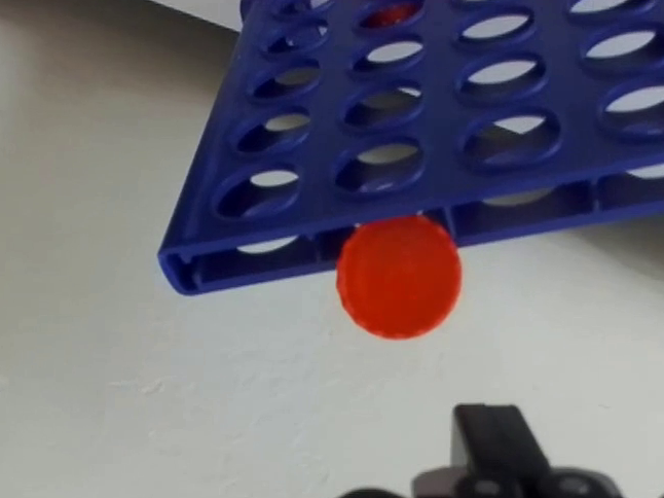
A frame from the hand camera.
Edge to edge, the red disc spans three centimetres.
